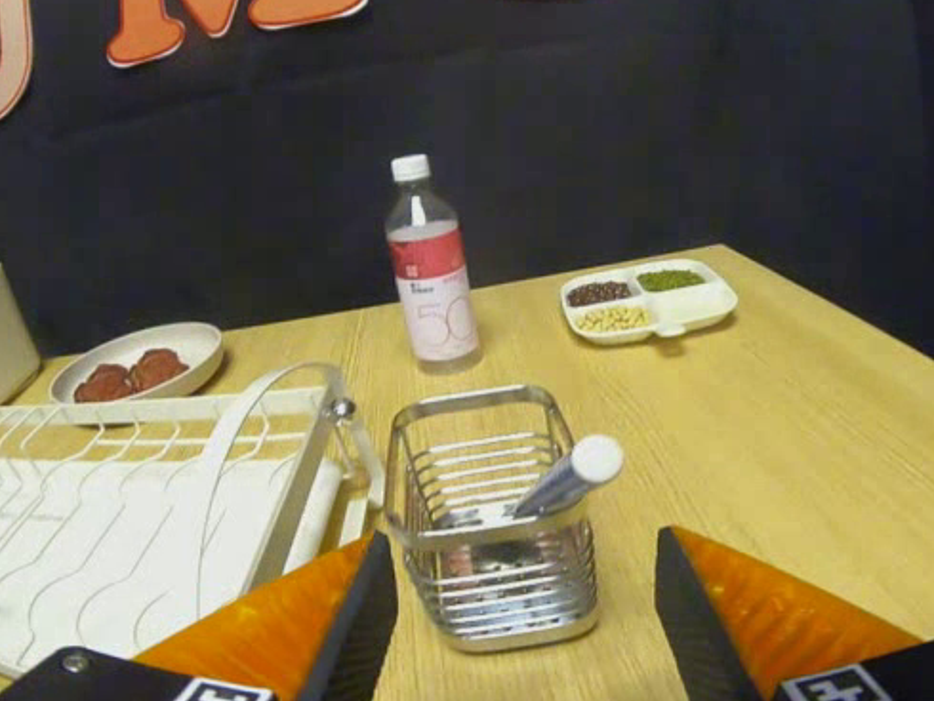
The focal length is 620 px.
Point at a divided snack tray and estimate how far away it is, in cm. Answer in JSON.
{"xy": [649, 301], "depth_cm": 52.2}
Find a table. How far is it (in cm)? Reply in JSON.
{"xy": [896, 492], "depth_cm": 26.0}
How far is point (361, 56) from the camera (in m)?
0.654
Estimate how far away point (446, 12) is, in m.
0.649
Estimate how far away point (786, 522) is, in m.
0.262
